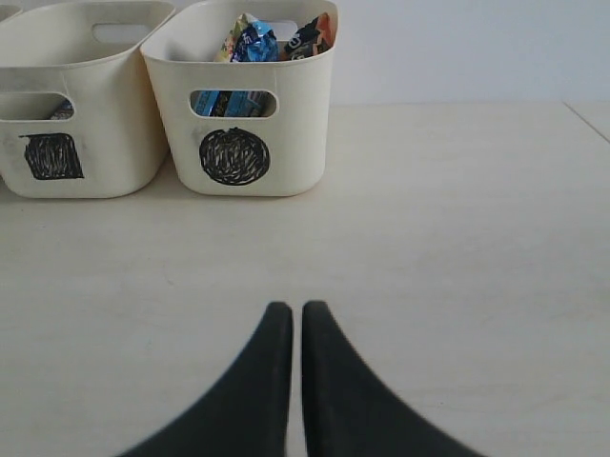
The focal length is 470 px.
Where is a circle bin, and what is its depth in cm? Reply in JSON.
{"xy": [295, 143], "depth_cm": 44.0}
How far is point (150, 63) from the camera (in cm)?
40.6
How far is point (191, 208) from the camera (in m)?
0.470
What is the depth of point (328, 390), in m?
0.077
